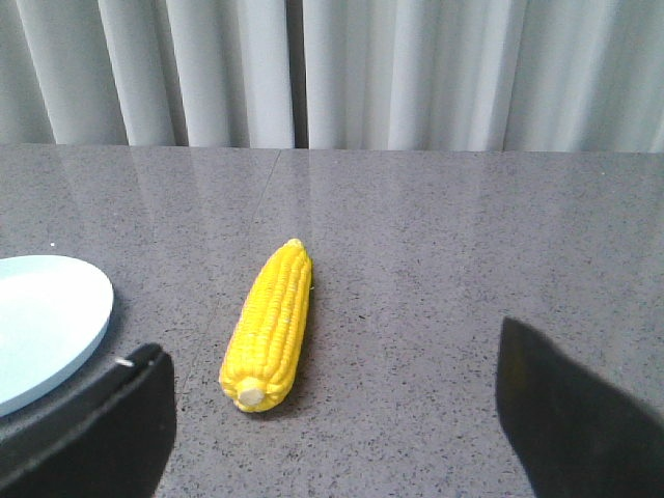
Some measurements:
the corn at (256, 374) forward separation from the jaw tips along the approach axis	0.17 m
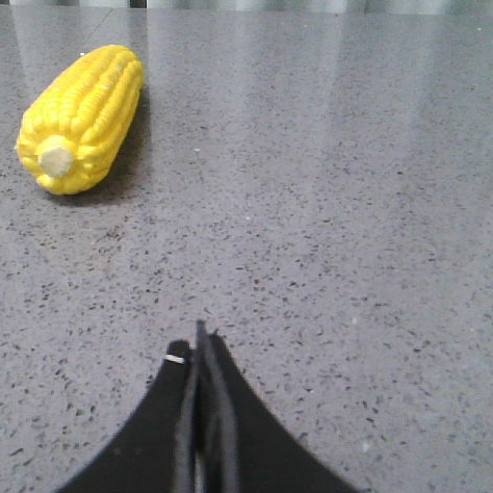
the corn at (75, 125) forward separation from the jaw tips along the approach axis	0.14 m
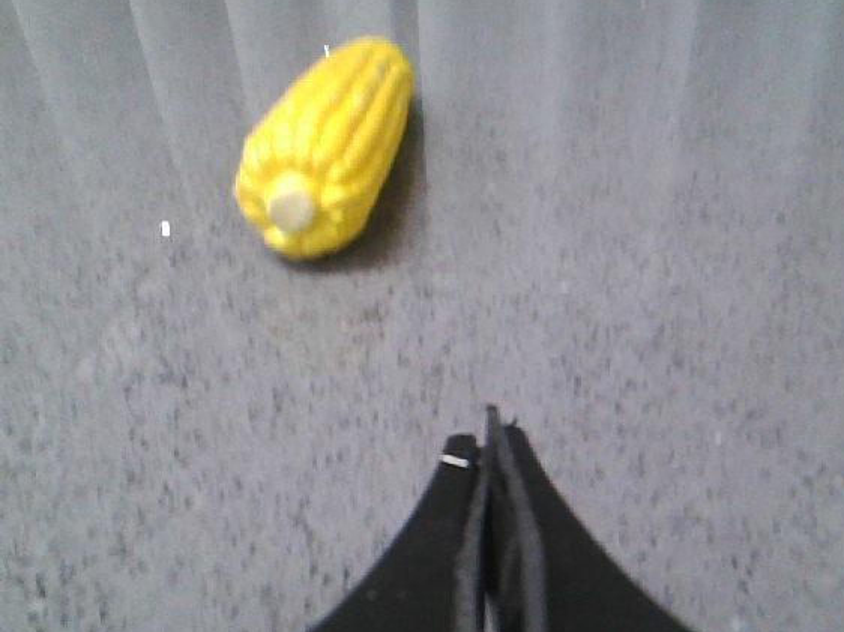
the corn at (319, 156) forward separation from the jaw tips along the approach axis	0.14 m
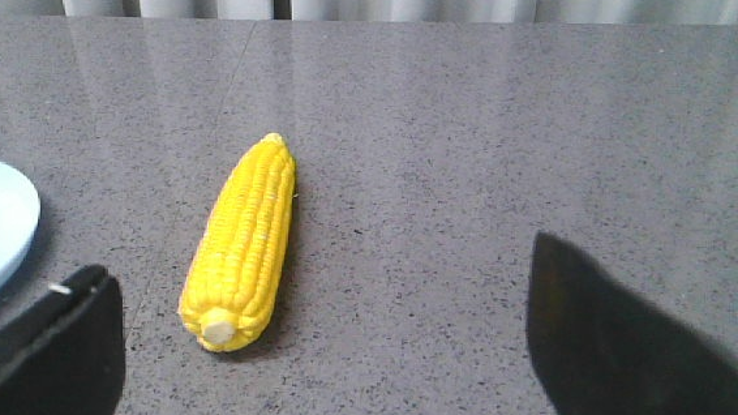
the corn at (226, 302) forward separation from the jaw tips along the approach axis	0.17 m
